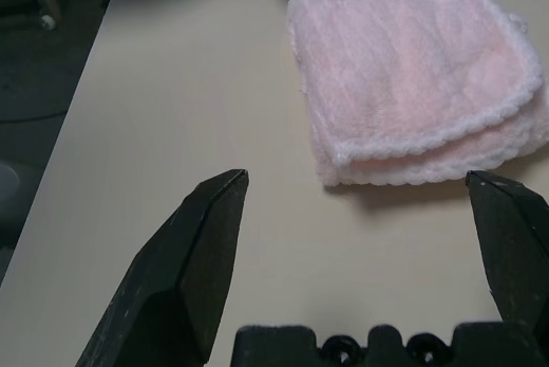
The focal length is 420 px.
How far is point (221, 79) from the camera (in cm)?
26.3
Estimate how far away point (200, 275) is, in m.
0.09
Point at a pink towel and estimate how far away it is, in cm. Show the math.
Location: (427, 90)
Edge pixels: (308, 104), (533, 49)
Span in pixels = sqrt((533 - 308)^2 + (104 - 49)^2) = 232 px
Real span: about 11.7 cm
Distance from the camera = focal length * real span / span in pixels = 420 * 11.7 / 232 = 21.2 cm
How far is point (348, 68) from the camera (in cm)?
21.8
